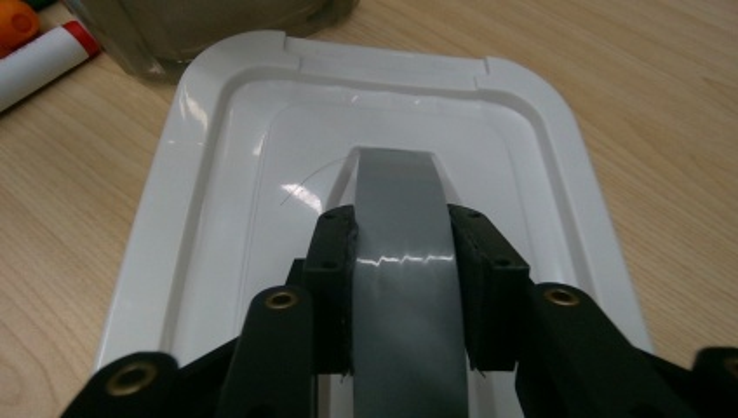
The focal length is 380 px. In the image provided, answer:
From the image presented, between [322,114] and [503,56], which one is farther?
[503,56]

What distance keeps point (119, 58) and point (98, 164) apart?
0.046 metres

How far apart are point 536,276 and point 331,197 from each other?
0.088m

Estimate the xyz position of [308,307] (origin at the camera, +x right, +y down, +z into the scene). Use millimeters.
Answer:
(-10, 17, 66)

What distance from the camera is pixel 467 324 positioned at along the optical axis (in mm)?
81

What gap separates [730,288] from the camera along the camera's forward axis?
15.2 cm

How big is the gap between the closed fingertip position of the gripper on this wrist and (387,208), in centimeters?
2.0

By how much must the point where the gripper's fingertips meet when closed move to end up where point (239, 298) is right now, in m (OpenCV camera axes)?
(-0.056, 0.026, 0.027)

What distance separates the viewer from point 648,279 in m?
0.151

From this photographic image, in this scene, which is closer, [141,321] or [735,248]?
[141,321]

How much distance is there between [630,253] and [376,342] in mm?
134

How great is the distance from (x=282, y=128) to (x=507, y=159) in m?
0.103

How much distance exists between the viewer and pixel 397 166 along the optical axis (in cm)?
11.7

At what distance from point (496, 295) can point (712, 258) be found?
14.6cm

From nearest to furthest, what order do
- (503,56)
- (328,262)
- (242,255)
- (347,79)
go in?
(328,262)
(242,255)
(347,79)
(503,56)

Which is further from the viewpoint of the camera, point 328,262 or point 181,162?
point 181,162

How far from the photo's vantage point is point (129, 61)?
0.159 meters

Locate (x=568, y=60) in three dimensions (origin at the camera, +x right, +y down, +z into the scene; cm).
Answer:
(10.7, -7.9, 20.0)

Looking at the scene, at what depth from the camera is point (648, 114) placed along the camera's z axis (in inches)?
7.40

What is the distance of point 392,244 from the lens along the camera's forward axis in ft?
0.283

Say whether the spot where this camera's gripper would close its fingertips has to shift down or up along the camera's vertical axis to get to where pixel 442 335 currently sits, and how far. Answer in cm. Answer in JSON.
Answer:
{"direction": "down", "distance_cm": 1.9}

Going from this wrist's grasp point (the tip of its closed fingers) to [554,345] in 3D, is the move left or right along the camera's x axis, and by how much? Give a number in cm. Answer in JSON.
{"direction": "right", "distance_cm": 2.0}

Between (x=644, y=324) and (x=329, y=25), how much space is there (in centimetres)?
19.3

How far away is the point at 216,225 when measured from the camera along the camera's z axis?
150 mm

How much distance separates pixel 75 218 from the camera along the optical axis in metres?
0.148

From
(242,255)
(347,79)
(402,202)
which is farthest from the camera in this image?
(347,79)

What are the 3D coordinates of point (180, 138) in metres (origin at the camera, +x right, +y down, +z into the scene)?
(-0.076, -0.029, 0.153)
